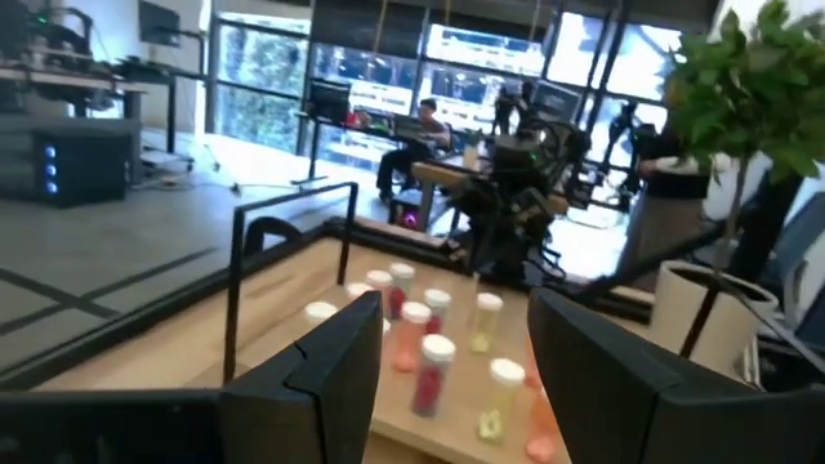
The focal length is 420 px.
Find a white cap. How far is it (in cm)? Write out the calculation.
Position in the image: (508, 373)
Edges: (490, 364), (522, 380)
Apparent size = sqrt((522 - 490)**2 + (380 - 364)**2) = 36 px
True size ~ 2.5 cm
Depth = focal length * true size / apparent size = 420 * 2.5 / 36 = 29.2 cm
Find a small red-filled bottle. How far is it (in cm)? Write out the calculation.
Position in the image: (417, 313)
Edges: (401, 371), (418, 303)
Apparent size = sqrt((418 - 401)**2 + (371 - 303)**2) = 70 px
True size ~ 6.7 cm
Depth = focal length * true size / apparent size = 420 * 6.7 / 70 = 40.2 cm
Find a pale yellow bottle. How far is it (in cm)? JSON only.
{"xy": [487, 302], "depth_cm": 42.3}
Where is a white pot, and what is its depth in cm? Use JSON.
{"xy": [728, 333], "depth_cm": 51.4}
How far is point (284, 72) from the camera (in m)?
3.923
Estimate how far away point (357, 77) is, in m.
3.847
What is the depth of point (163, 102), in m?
3.458
